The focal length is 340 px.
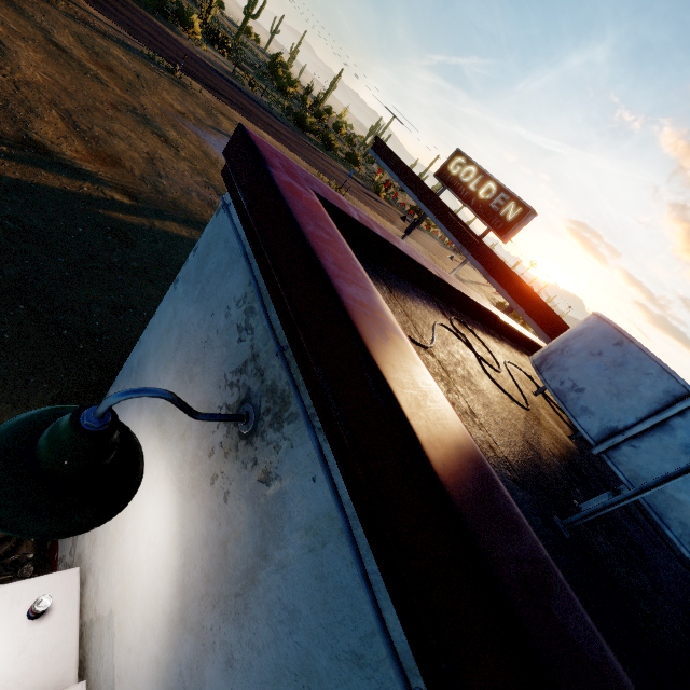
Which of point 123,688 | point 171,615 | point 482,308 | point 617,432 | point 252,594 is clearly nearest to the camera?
point 252,594

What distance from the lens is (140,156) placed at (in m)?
10.2

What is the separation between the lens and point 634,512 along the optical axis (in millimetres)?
2598

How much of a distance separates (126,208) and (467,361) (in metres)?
9.05

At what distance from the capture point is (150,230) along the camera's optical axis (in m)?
8.21

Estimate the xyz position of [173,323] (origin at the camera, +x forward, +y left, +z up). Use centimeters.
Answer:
(205, 102, 12)

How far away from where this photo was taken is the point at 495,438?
163cm

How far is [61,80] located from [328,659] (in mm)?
15043

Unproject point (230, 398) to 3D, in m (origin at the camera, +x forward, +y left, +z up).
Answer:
(1.49, 0.49, -0.23)

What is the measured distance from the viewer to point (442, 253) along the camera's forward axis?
45.0 m

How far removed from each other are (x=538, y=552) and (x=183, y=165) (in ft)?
46.0

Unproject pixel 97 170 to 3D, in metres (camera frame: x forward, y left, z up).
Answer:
(8.40, 6.02, 4.24)

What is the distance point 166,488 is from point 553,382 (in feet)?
6.46

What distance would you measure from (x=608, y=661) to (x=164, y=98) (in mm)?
19636

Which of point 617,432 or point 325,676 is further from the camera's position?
point 617,432

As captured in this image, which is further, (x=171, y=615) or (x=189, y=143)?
(x=189, y=143)

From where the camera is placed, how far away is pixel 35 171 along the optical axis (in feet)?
23.0

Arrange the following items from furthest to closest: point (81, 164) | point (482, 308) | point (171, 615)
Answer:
1. point (81, 164)
2. point (482, 308)
3. point (171, 615)

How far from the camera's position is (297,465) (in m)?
1.14

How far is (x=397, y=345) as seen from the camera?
1.11 m

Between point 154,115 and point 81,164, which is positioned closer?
point 81,164

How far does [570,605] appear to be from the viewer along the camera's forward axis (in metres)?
0.76

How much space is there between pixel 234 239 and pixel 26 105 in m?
10.9
